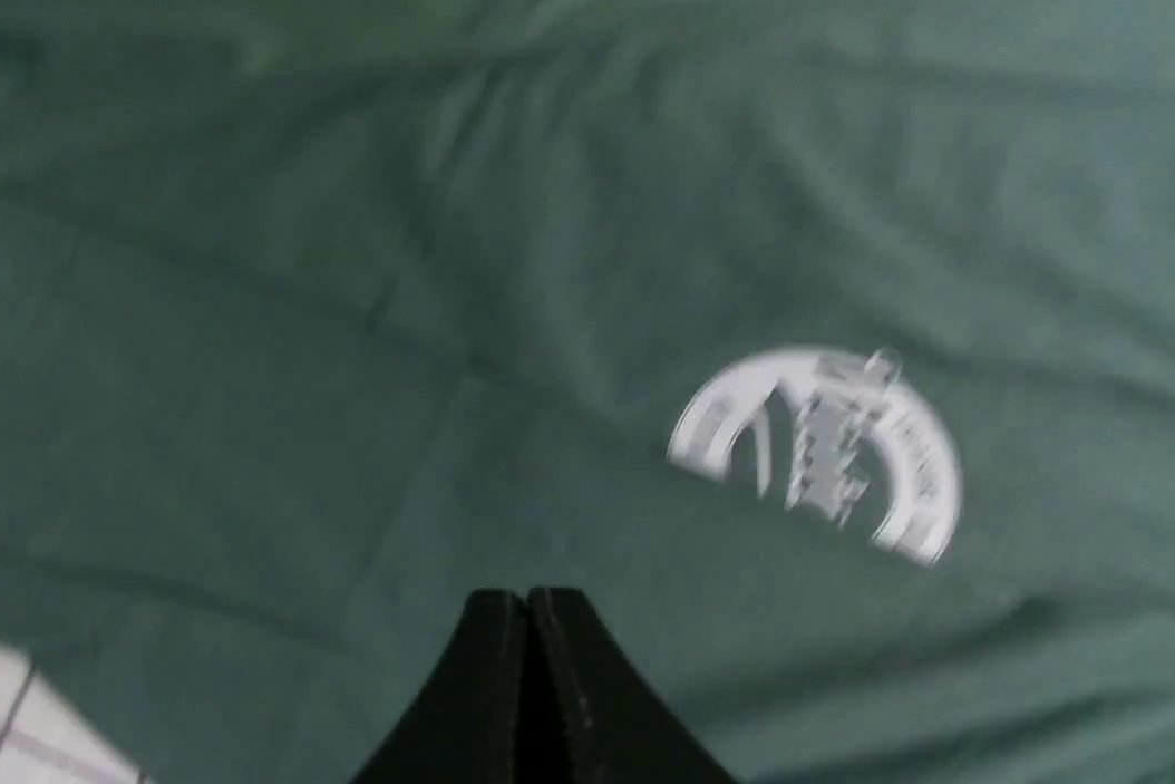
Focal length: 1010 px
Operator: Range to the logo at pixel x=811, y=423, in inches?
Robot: Roughly 12.0 inches
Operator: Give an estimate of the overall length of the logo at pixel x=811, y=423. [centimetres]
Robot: Roughly 7.7 centimetres
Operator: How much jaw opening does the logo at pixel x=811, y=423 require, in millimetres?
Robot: Roughly 50 millimetres
